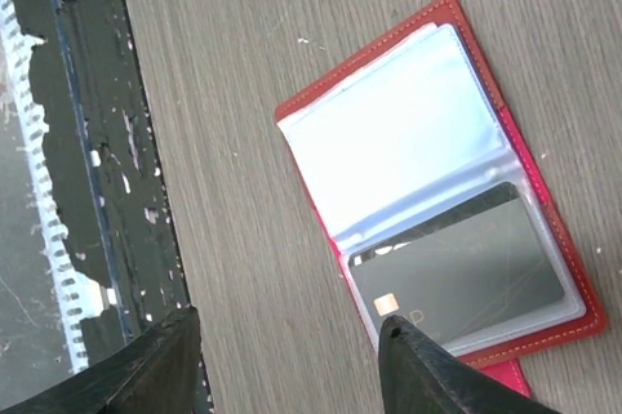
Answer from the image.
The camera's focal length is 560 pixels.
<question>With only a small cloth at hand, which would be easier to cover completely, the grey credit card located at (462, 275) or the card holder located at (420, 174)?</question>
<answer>the grey credit card</answer>
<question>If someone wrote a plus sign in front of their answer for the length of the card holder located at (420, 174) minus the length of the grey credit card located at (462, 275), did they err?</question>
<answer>no</answer>
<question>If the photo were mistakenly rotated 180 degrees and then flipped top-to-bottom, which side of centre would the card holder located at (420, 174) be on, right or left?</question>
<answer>left</answer>
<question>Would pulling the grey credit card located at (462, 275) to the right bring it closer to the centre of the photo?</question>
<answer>no</answer>
